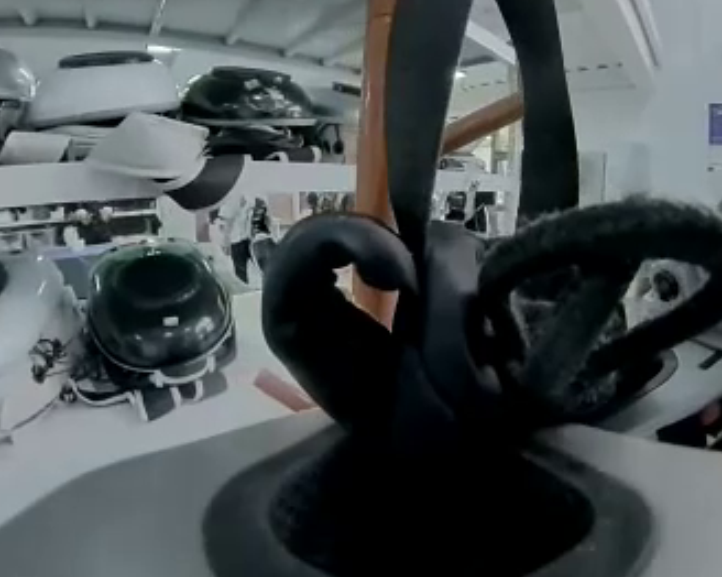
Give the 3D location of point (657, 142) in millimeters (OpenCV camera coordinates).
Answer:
(3668, -1777, 2891)

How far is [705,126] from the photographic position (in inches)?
95.16

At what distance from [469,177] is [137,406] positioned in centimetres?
97.5

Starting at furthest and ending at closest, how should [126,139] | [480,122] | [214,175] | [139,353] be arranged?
1. [139,353]
2. [214,175]
3. [126,139]
4. [480,122]

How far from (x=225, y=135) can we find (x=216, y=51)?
2.184 ft

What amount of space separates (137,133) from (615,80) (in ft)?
16.474

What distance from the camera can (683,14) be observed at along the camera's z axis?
204.9 centimetres

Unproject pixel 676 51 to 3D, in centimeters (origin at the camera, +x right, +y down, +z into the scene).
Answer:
(380.8, -287.3, 231.4)

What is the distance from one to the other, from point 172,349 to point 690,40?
18.135ft

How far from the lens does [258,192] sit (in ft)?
1.784

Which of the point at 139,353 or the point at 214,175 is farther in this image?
the point at 139,353

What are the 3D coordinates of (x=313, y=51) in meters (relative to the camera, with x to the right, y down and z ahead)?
(-0.215, -0.899, 1.104)

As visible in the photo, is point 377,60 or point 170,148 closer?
point 377,60

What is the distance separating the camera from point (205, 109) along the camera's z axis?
2.043 ft

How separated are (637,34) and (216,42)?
134.71 inches

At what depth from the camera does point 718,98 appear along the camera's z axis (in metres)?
2.184

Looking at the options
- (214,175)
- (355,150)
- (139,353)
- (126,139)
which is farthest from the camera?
(355,150)

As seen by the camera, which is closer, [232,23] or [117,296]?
[117,296]

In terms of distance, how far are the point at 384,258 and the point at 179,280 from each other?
76.6cm

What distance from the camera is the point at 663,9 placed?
7.178 feet

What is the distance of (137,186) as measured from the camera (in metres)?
0.413

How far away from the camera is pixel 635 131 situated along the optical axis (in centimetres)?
303.5

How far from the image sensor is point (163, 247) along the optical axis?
2.615 feet
